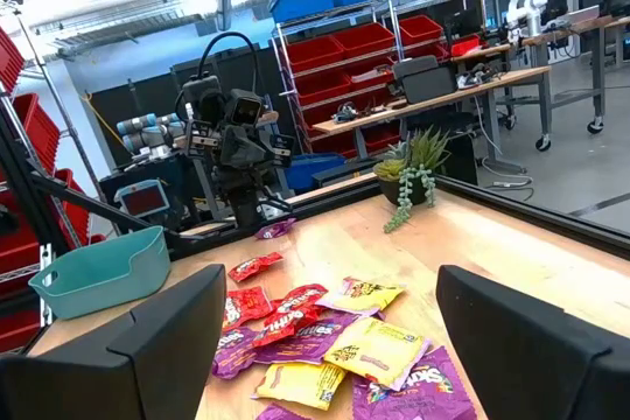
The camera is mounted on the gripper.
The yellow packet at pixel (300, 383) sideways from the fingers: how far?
left 0.8 cm
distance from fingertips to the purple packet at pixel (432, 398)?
approximately 23.0 cm
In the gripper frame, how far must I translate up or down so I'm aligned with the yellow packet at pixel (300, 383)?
down 20.1 cm
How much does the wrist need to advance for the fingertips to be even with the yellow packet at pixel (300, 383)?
approximately 16.0 cm
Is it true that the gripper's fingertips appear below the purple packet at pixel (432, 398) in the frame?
no
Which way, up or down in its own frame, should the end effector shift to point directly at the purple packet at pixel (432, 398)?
down
